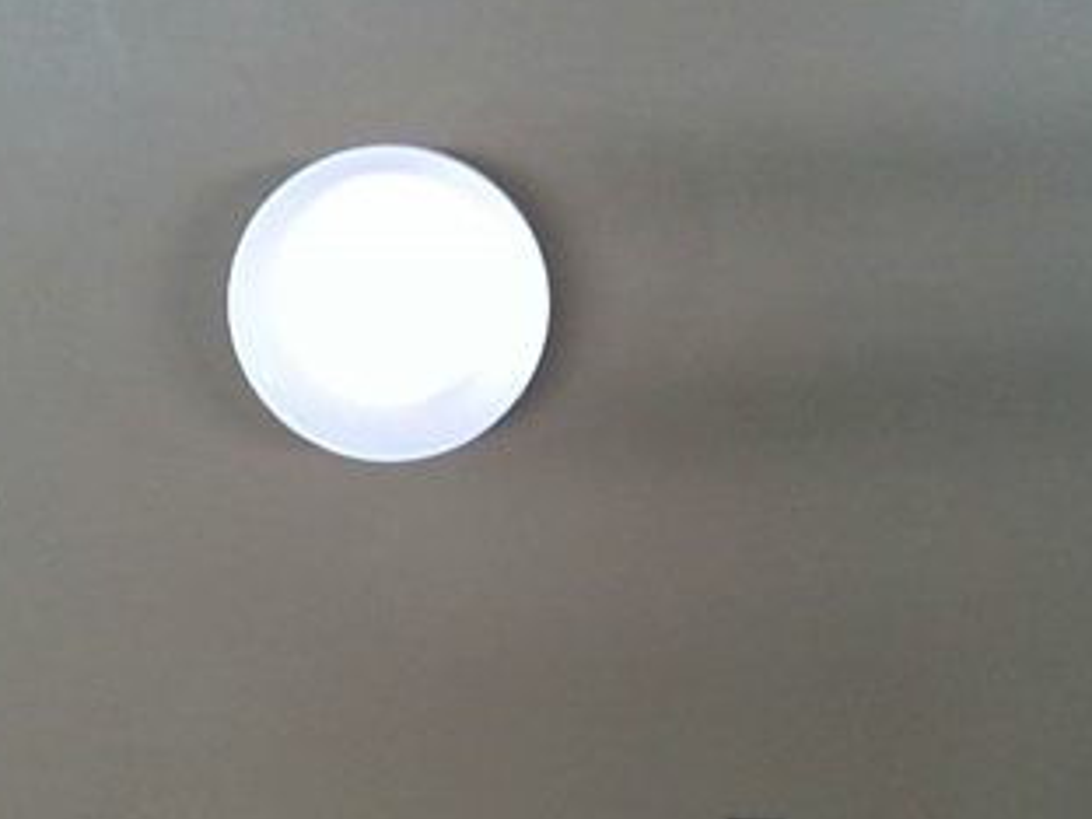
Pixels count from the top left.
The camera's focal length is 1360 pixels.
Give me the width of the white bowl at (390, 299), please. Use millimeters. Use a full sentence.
The true width of the white bowl at (390, 299) is 127mm.
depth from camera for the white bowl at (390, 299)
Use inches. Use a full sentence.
The distance from the camera to the white bowl at (390, 299) is 21.4in.
